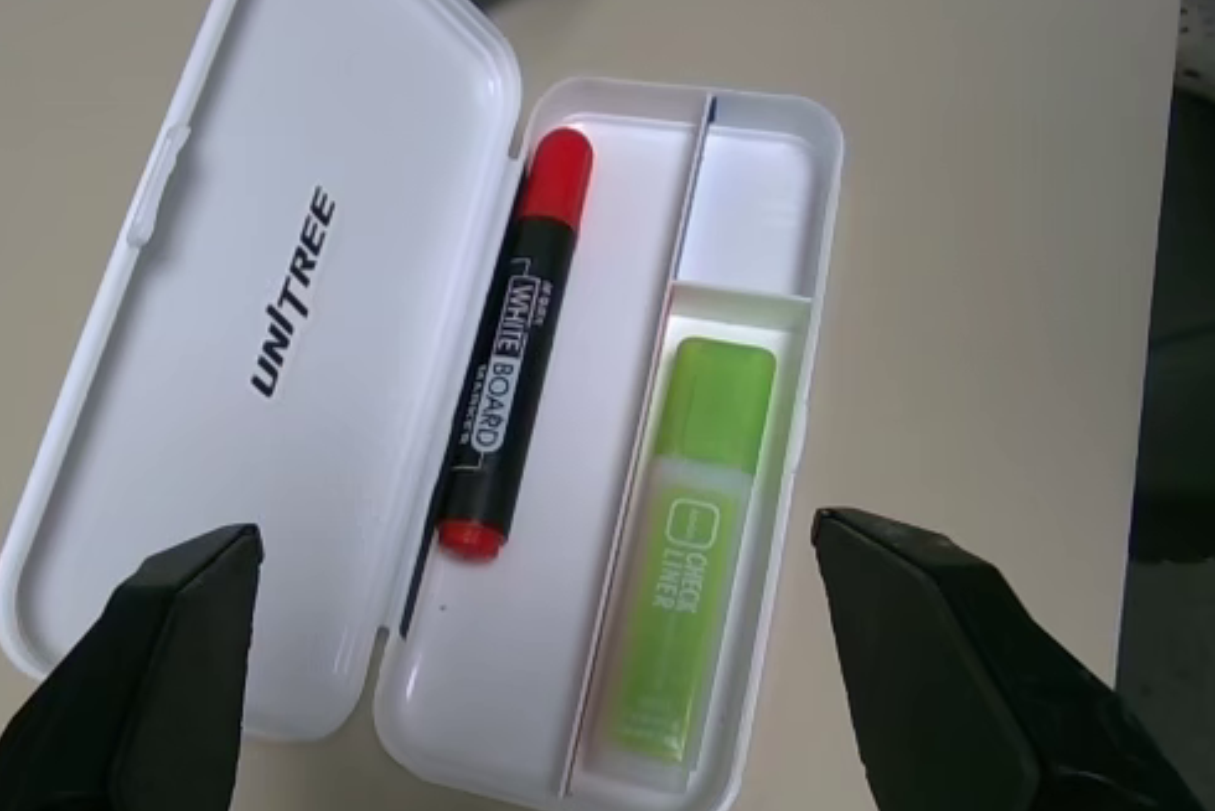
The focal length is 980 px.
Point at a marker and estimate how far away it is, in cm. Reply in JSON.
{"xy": [509, 358], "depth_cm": 25.0}
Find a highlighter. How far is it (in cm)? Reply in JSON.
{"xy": [693, 502], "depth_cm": 23.5}
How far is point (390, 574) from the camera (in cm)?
24.0
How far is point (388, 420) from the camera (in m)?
0.25
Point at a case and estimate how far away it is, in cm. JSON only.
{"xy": [269, 370], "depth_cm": 22.2}
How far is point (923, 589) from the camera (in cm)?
9.5
